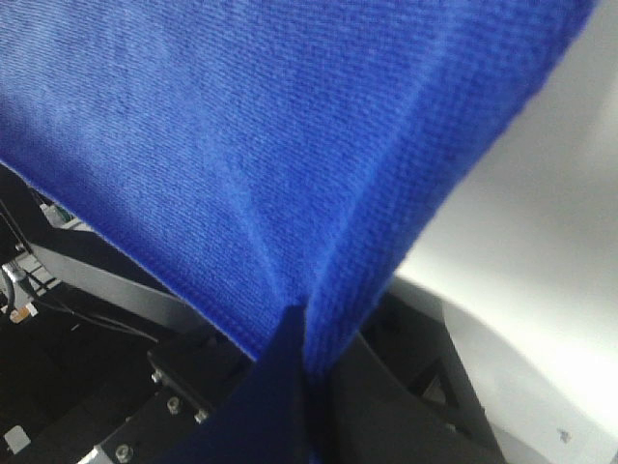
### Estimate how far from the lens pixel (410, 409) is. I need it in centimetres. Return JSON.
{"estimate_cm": 7.4}

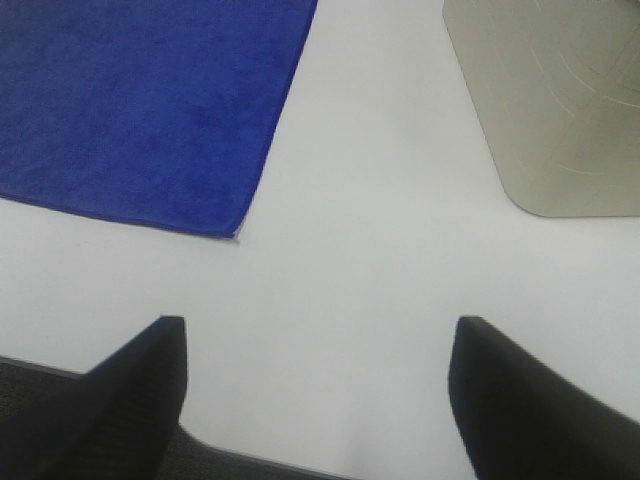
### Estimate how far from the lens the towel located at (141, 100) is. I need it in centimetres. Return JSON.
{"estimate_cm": 45.5}

